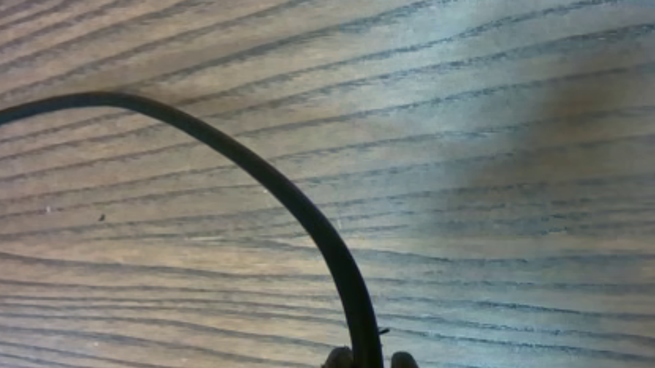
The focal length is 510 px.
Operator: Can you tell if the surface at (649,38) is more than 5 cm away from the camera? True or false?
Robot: true
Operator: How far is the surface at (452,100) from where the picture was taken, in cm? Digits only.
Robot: 13.9
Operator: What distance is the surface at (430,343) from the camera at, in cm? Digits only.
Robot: 15.9
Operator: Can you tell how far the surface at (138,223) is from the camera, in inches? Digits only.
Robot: 7.5
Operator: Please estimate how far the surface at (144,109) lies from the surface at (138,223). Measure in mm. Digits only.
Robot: 42
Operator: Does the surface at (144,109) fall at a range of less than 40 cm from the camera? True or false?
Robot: true
